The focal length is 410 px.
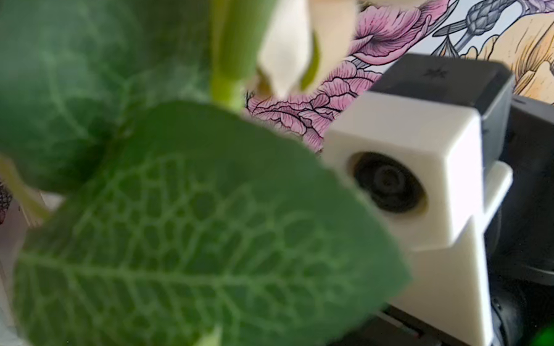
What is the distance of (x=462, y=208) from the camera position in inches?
4.55

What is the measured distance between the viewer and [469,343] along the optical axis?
147 mm

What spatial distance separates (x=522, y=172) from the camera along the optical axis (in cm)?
19.8

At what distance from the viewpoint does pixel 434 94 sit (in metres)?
0.12

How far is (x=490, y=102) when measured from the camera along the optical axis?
11.8 cm

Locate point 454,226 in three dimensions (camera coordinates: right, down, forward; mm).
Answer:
(41, 12, 115)

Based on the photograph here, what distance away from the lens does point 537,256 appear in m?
0.20

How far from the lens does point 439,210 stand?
113 millimetres

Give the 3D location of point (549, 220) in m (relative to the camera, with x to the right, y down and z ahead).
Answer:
(0.105, 0.018, 0.198)

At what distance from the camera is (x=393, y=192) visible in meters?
0.12

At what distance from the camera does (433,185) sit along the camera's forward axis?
4.34 inches
